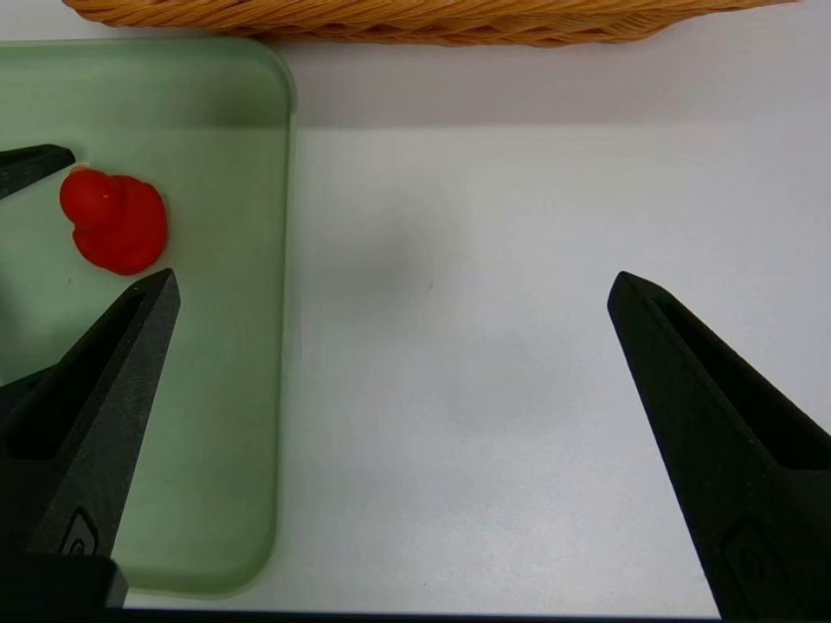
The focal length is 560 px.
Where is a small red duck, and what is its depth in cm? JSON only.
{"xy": [113, 206], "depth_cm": 24.9}
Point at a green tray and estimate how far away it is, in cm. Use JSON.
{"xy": [167, 109], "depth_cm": 28.8}
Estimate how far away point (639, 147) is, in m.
0.268
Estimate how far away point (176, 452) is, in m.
0.275
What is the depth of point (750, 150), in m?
0.264
